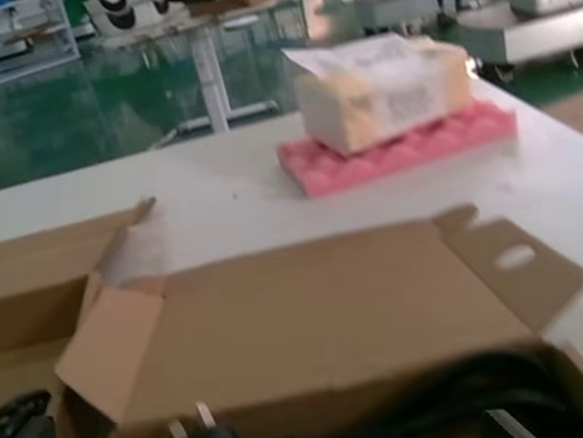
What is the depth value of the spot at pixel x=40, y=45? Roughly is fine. 6004 mm
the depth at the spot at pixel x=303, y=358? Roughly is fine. 352 mm
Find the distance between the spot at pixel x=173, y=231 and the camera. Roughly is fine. 614 mm
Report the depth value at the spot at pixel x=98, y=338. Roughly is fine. 389 mm
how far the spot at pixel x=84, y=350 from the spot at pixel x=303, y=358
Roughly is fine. 136 mm
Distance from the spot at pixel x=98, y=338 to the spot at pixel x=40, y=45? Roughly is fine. 6415 mm
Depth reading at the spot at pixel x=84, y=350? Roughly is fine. 370 mm
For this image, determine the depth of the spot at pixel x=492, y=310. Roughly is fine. 357 mm
